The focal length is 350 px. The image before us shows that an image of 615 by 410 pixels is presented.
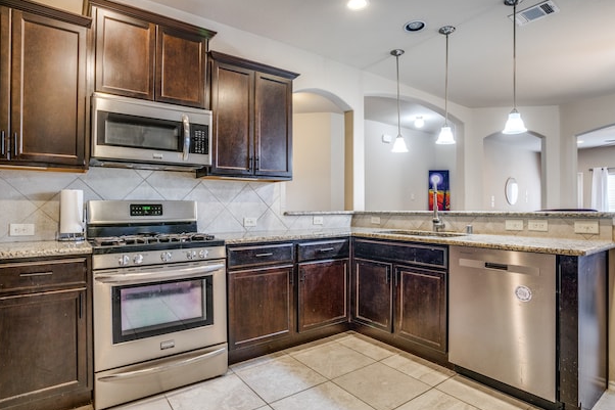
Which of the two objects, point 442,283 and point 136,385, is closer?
point 136,385

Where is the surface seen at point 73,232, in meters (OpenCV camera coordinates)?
(-1.55, 0.18, 2.30)

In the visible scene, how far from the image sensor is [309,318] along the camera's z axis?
2888 millimetres

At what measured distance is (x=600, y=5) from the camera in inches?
108

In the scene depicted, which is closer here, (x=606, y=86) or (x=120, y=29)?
(x=120, y=29)

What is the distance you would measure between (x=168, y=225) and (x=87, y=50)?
1286 millimetres

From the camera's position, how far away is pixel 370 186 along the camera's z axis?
6.49m

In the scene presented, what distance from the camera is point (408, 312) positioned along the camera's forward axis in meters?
2.67

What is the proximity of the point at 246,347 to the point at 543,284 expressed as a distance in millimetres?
1963

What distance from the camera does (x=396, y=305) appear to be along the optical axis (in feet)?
9.04

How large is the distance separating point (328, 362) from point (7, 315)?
6.44 ft

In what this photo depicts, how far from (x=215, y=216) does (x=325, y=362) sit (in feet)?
4.87

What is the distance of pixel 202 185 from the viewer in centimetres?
296

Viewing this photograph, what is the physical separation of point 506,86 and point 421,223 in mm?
2566

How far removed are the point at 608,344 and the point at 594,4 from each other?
2.51 meters

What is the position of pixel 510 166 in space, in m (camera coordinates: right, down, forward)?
(4.63, -0.88, 7.99)

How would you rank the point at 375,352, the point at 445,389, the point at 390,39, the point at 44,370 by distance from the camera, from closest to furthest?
the point at 44,370 < the point at 445,389 < the point at 375,352 < the point at 390,39

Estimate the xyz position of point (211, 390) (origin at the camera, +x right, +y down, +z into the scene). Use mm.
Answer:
(-605, 1172, 2197)

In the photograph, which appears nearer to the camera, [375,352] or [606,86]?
[375,352]

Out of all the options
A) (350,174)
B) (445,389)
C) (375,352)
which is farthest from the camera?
(350,174)

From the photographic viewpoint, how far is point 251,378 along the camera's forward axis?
2.34m

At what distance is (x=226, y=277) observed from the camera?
96.7 inches

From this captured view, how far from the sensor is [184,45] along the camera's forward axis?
256cm
